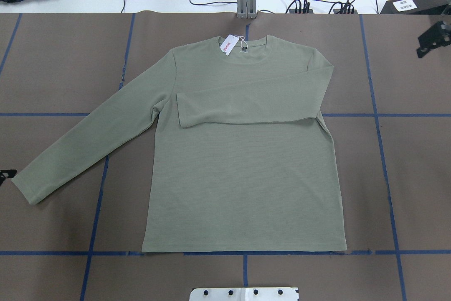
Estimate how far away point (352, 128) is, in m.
0.890
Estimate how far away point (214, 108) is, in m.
0.895
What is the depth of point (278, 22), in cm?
102.9
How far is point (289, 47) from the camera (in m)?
0.985
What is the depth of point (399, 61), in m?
0.977
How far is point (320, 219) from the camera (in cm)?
79.0
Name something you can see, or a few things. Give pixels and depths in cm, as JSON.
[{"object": "olive green long-sleeve shirt", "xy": [270, 120], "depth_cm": 88.8}, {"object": "aluminium frame post", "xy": [247, 9], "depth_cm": 99.0}, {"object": "white hang tag", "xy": [230, 42], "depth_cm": 98.4}, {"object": "white base plate", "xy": [248, 293], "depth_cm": 70.4}]
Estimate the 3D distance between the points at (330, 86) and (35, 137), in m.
0.909
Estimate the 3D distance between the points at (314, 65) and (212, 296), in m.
0.734
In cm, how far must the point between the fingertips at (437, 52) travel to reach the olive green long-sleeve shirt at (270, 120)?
44.8
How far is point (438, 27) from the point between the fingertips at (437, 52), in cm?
11.7
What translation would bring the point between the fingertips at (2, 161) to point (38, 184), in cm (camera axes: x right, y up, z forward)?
1.1, -6.9, 10.4
